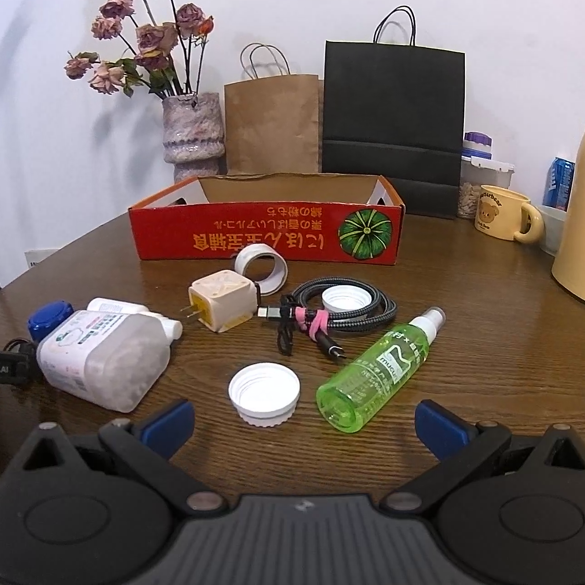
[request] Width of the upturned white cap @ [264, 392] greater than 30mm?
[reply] Yep.
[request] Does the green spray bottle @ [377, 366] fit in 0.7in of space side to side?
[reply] Nope.
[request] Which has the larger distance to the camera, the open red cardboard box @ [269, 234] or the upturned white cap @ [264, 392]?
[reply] The open red cardboard box.
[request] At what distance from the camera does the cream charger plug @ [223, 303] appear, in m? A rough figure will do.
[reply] 0.25m.
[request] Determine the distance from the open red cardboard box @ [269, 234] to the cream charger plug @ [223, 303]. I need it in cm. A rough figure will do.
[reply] 14cm.
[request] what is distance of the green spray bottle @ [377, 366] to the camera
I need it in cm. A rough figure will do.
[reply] 18cm.
